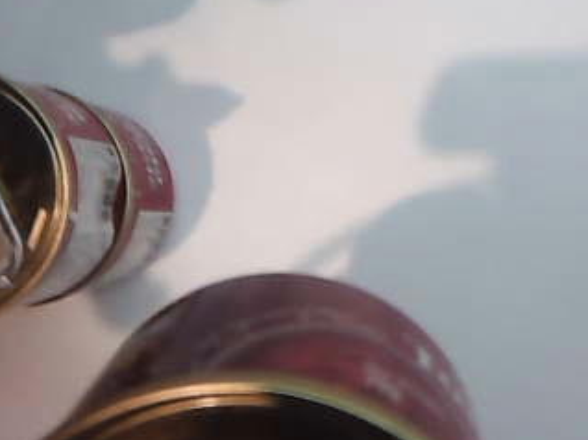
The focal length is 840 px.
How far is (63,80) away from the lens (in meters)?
0.252

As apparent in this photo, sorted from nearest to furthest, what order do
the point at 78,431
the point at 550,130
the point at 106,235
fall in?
the point at 78,431, the point at 106,235, the point at 550,130

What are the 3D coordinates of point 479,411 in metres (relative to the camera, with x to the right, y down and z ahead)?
(0.051, 0.053, 0.234)

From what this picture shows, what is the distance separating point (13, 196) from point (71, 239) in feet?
0.049

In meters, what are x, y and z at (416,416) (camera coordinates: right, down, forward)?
(0.011, 0.017, 0.073)

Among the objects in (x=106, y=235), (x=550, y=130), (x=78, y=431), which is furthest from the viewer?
(x=550, y=130)

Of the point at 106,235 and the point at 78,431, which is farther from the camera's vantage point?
the point at 106,235

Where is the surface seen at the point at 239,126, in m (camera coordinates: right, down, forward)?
(-0.016, -0.027, 0.244)

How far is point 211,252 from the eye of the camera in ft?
0.807

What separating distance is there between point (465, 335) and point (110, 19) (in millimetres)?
138

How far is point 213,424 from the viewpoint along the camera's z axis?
0.071m

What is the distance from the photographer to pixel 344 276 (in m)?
0.240

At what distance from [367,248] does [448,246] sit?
2.3cm

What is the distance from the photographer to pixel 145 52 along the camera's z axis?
0.813 ft

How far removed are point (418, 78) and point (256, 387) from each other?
0.581 ft

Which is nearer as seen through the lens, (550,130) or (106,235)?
(106,235)

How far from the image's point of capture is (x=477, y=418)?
234 millimetres

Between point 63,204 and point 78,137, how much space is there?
1.8 cm

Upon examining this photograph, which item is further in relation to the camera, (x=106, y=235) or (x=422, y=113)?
(x=422, y=113)

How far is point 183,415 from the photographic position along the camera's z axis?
2.79 inches

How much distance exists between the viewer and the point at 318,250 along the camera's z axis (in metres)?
0.241

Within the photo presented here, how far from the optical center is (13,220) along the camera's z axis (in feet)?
0.589
